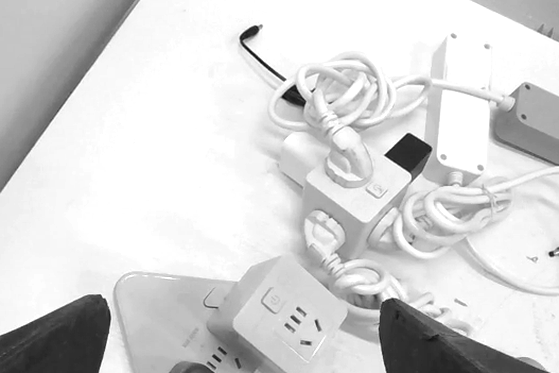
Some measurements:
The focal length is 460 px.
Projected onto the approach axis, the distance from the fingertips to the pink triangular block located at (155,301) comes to 9.3 centimetres.
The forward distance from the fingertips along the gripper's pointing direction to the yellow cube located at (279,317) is 6.5 centimetres.
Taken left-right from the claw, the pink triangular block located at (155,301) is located 6.7 centimetres left.
